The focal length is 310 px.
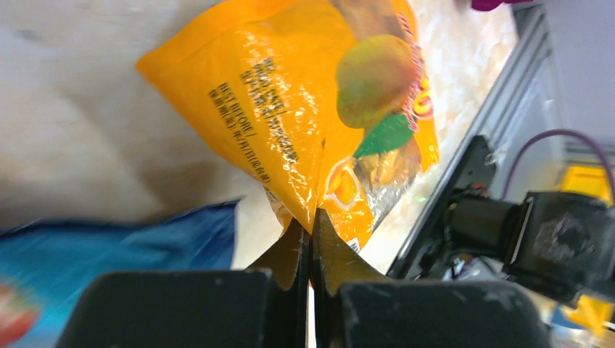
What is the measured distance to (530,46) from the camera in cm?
41.7

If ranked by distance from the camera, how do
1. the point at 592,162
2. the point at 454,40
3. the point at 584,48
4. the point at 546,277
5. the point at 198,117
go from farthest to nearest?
the point at 592,162 → the point at 584,48 → the point at 454,40 → the point at 546,277 → the point at 198,117

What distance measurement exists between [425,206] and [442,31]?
173 millimetres

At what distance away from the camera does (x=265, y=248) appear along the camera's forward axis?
0.217 meters

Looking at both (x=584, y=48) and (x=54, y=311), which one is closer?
(x=54, y=311)

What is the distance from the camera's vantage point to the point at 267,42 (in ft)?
0.379

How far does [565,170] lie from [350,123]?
0.632 meters

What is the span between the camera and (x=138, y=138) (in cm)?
15.8

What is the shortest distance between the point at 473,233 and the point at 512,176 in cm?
20.1

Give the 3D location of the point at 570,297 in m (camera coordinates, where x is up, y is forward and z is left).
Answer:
(-0.094, 0.236, -0.196)

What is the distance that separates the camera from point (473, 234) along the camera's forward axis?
0.307 m

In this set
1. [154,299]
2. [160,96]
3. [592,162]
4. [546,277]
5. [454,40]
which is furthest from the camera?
[592,162]

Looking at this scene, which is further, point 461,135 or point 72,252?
point 461,135

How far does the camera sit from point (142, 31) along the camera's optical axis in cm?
15.2

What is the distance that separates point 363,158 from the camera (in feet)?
0.499

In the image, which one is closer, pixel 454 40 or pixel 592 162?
pixel 454 40

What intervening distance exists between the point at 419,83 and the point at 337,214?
0.090 meters

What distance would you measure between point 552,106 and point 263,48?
55.4cm

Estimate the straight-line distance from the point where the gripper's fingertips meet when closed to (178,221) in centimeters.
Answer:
6.8

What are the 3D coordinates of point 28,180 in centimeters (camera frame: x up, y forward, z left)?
(-0.3, 13.5, 12.4)

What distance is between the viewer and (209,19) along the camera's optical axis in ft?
0.367

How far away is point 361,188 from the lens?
0.153 m

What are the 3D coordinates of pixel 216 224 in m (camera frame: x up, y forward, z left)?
(-0.028, 0.171, 0.052)

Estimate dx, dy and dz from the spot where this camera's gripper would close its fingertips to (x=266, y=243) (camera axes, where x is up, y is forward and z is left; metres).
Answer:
(-0.029, 0.068, 0.032)

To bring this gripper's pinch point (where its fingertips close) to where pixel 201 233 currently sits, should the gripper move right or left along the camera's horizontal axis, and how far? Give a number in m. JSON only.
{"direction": "left", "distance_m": 0.058}

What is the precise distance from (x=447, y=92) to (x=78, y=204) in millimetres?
317

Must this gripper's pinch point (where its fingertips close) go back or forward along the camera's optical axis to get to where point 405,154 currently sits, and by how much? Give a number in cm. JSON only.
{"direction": "forward", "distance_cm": 2.1}
